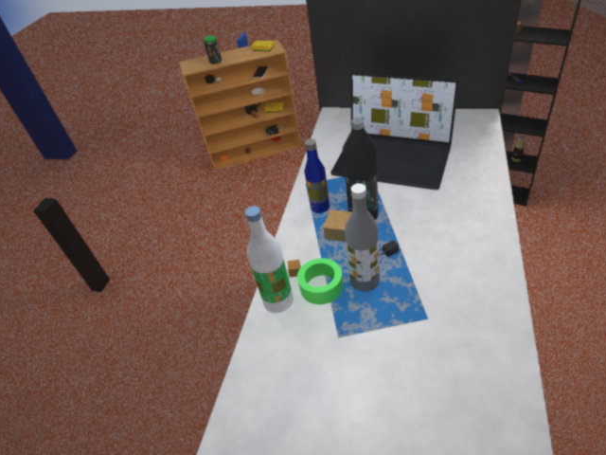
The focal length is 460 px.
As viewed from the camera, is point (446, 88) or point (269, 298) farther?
point (446, 88)

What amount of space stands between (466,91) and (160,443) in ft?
5.790

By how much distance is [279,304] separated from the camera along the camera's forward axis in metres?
1.109

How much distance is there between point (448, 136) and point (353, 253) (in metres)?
0.679

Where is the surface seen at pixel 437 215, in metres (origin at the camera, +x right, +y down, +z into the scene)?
(0.386, -0.034, 1.293)

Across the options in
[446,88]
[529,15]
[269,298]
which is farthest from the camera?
[529,15]

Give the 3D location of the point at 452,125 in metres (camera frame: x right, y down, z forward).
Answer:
(0.486, -0.332, 1.470)

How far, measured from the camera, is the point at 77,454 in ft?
6.091

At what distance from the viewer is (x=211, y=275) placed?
2434 mm

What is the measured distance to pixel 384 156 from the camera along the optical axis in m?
1.505

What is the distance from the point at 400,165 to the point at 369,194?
0.283 m

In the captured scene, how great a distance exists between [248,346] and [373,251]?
361 millimetres

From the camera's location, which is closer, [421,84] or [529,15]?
[421,84]

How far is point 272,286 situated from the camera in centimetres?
106.0

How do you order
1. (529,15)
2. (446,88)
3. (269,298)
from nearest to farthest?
(269,298) < (446,88) < (529,15)

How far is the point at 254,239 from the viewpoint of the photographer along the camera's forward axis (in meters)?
0.987

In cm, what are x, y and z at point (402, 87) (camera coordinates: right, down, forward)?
(32.2, -45.1, 146.7)

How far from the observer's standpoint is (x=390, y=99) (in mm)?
1504

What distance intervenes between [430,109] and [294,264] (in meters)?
0.704

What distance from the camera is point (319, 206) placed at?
4.424 feet

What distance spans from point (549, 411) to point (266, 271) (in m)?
1.350

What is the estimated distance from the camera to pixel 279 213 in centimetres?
271.0
